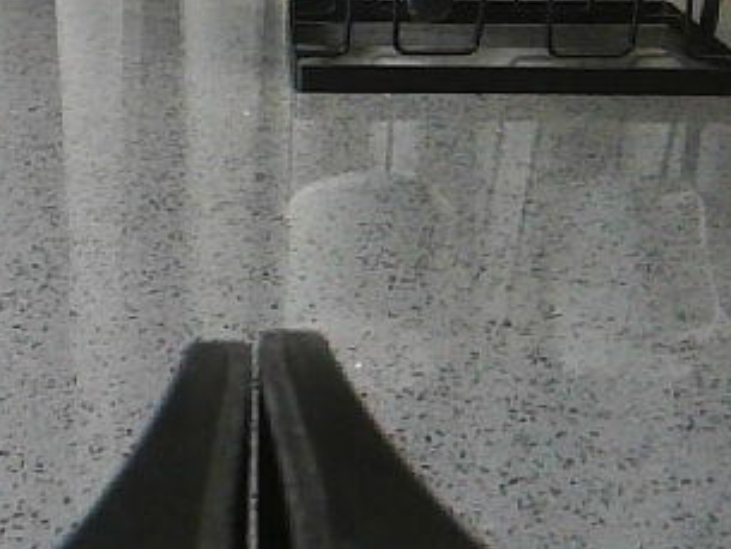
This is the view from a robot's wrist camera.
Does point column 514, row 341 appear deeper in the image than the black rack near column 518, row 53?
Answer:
nope
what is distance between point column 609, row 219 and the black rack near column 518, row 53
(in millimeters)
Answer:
182
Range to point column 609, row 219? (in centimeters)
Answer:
45.5
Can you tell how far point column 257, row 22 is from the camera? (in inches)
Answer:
26.6
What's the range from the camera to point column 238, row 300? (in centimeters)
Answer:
38.5
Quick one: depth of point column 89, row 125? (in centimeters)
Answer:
52.0
